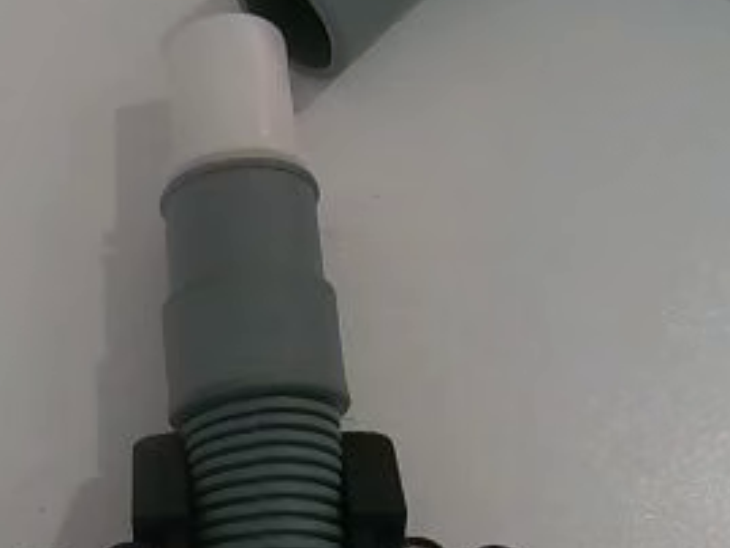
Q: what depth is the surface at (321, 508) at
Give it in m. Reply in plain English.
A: In camera coordinates, the surface at (321, 508) has a depth of 0.139 m.
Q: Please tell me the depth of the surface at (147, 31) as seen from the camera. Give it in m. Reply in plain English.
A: Seen from the camera, the surface at (147, 31) lies at a depth of 0.164 m.
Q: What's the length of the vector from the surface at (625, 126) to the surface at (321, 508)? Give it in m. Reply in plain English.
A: Going straight from the surface at (625, 126) to the surface at (321, 508) covers 0.084 m.
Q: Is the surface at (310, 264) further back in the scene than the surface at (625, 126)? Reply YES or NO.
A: NO
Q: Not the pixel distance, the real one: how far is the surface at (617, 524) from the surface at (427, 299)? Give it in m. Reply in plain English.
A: Measured in 3D, the distance from the surface at (617, 524) to the surface at (427, 299) is 0.040 m.
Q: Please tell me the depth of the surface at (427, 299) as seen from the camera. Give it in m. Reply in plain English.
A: The surface at (427, 299) is at a depth of 0.156 m.
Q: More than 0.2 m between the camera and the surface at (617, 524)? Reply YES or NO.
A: NO
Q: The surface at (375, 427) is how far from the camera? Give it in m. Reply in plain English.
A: The camera sees the surface at (375, 427) at a depth of 0.144 m.
